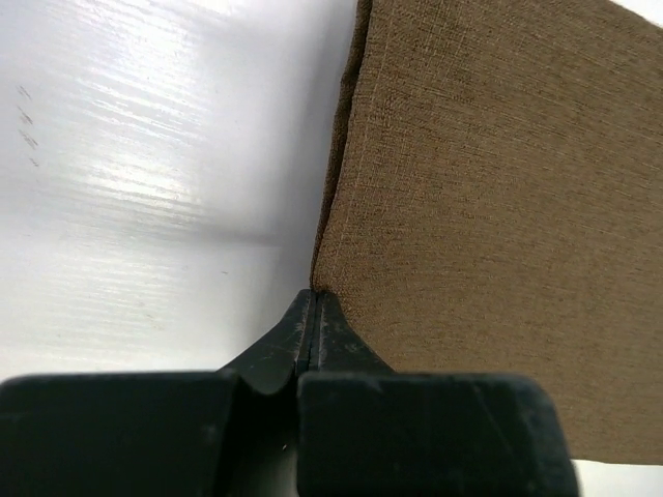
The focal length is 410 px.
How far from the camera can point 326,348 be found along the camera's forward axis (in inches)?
3.57

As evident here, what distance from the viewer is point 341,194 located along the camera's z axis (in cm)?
14.9

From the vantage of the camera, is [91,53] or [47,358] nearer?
[91,53]

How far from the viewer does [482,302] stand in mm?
184

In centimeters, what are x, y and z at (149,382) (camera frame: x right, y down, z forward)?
(-1.5, 1.1, 3.4)

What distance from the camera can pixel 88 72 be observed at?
12.6cm

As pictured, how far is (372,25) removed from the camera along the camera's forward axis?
0.421 ft

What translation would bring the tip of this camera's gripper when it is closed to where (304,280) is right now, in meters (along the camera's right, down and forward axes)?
(-0.007, -0.005, 0.024)

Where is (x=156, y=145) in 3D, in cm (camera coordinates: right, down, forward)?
(-6.1, -3.8, 13.9)

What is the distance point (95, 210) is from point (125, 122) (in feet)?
0.112

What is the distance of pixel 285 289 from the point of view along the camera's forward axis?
0.569 feet

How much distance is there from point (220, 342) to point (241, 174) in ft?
0.249

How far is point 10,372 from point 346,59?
183 millimetres

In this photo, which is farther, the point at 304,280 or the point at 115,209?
the point at 304,280

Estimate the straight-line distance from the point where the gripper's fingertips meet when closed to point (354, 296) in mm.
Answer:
23

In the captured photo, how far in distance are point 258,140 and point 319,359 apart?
9.1 centimetres

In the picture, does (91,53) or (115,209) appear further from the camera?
(115,209)

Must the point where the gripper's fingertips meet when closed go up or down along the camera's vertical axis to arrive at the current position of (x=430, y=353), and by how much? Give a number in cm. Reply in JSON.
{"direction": "down", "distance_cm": 3.0}

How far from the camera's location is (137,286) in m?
0.161

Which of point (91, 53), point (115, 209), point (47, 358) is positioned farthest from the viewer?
point (47, 358)

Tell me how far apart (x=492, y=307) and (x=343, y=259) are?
7.8 centimetres

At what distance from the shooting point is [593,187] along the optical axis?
0.174 meters

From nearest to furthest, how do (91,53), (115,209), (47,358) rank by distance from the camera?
1. (91,53)
2. (115,209)
3. (47,358)

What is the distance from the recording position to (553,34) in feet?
0.467

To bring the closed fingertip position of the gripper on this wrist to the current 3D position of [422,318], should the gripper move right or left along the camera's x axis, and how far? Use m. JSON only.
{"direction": "right", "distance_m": 0.045}

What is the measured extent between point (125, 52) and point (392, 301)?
131mm

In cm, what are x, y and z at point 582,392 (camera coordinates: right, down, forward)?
(14.2, 8.0, 23.0)
